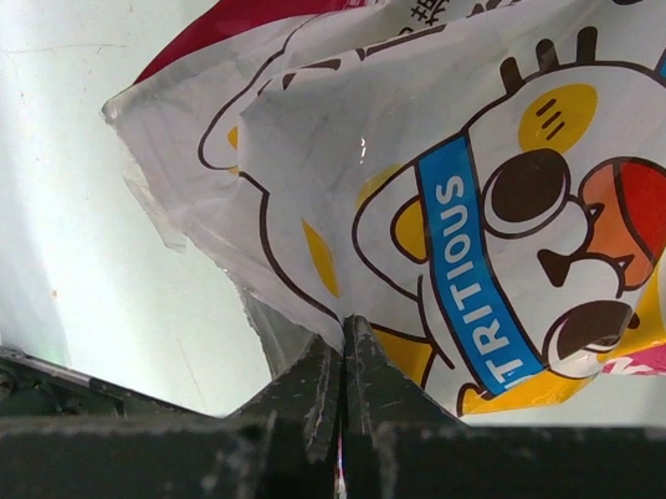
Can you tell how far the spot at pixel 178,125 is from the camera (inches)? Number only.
7.0
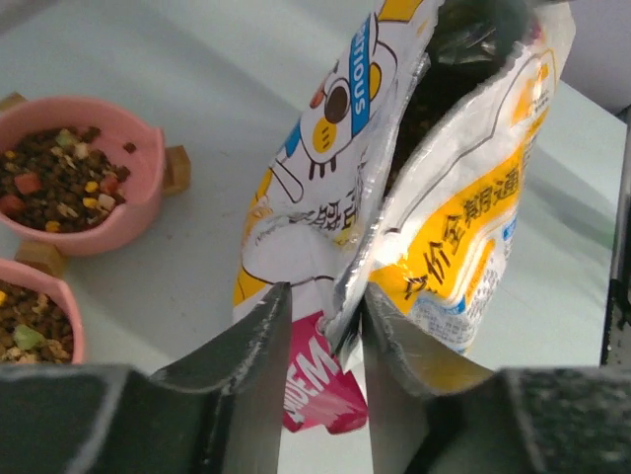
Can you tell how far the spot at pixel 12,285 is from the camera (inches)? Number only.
11.7
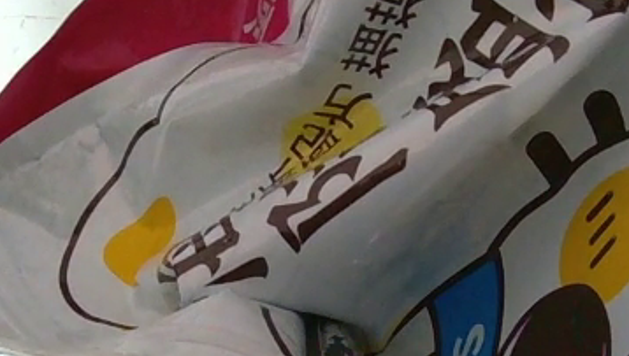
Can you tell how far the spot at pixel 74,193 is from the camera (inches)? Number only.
6.1
